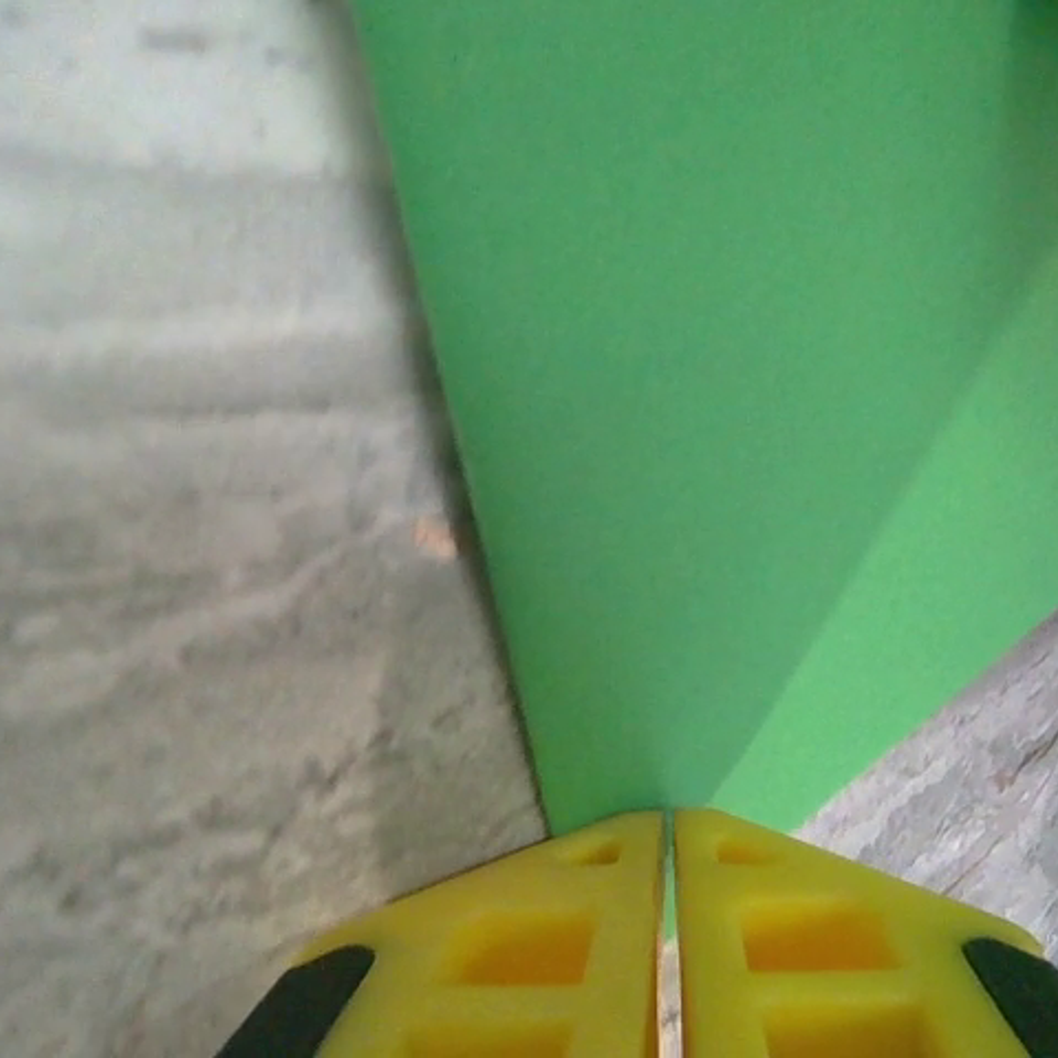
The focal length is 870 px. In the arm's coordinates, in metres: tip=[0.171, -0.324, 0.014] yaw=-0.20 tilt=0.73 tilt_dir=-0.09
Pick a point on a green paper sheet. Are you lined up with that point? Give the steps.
Green paper sheet: at (752, 397)
Where the gripper would land if lowered straight down: (652, 847)
Gap right in the image ~ 0.013 m
Gap up in the image ~ 0.048 m
Image right, in the arm's axes = (cos(yaw), sin(yaw)) = (cos(-0.20), sin(-0.20)) = (0.980, -0.199)
Image up, in the arm's axes = (-sin(yaw), cos(yaw)) = (0.199, 0.980)
Move = gap right * image right + gap up * image up = 0.013 * (0.980, -0.199) + 0.048 * (0.199, 0.980) = (0.022, 0.044) m
New position = tip + move = (0.171, -0.324) + (0.022, 0.044) = (0.193, -0.280) m
Distance to move = sqrt(0.022**2 + 0.044**2) = 0.049 m
Lined up (within 0.02 m)? 0.049 >= 0.02, so no
